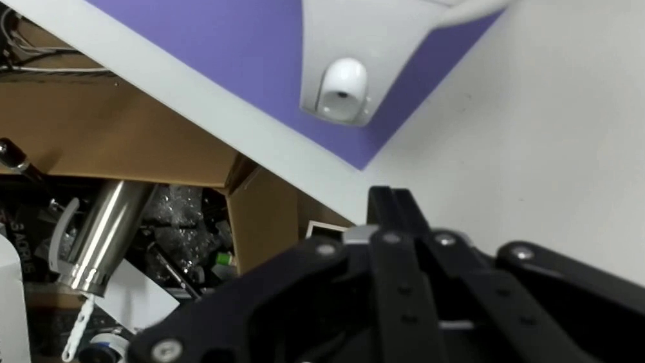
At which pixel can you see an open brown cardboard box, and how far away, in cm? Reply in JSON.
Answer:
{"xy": [73, 126], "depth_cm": 84.1}

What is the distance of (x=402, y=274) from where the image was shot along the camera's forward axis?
0.105m

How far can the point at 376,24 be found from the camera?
157mm

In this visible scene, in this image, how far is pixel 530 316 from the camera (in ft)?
0.303

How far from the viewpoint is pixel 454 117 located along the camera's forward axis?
36.5 cm

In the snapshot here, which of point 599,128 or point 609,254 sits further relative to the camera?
point 609,254

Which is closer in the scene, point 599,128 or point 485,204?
point 599,128

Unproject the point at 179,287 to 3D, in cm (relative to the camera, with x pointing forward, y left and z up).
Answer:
(91.8, 27.8, -20.6)

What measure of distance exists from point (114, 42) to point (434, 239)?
1.053ft

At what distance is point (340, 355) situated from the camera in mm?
90

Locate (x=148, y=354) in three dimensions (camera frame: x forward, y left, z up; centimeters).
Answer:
(8.3, 3.1, -3.1)

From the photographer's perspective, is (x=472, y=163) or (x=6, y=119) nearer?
(x=472, y=163)

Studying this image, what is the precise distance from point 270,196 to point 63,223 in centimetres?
35.5

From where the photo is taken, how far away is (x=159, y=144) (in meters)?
0.799

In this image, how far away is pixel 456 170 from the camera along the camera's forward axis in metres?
0.392

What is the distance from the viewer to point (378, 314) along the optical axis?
0.092m

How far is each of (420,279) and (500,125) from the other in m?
0.294

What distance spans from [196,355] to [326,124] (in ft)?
1.000
